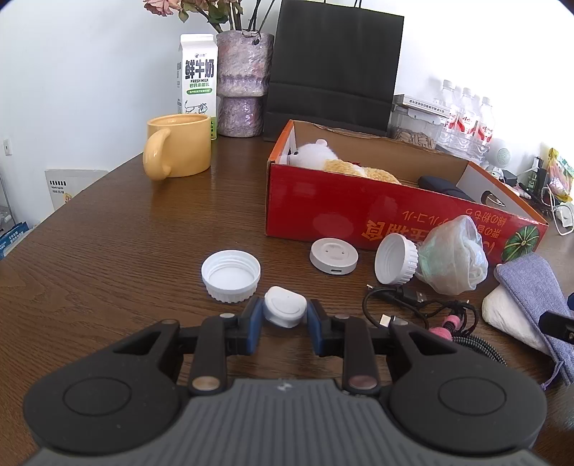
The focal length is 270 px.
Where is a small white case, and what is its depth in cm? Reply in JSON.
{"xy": [285, 307], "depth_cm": 14.8}
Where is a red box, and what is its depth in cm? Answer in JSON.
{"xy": [358, 212], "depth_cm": 21.9}
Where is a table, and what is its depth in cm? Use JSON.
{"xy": [107, 251], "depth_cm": 20.5}
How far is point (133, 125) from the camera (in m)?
0.655
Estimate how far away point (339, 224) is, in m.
0.229
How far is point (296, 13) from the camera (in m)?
0.395
